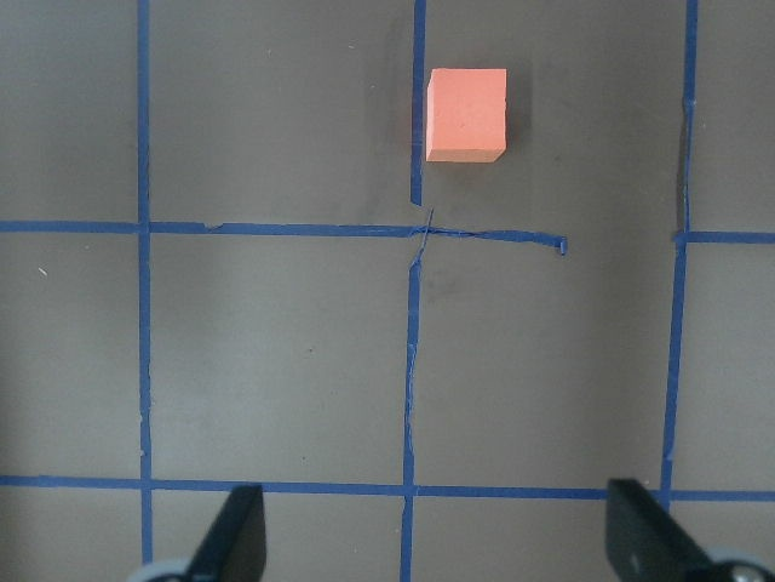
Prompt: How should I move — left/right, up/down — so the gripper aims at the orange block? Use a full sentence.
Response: The in-plane displacement between the gripper axis and the orange block amounts to 4.4 cm to the right and 17.7 cm up.

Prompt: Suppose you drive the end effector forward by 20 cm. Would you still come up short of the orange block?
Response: Yep

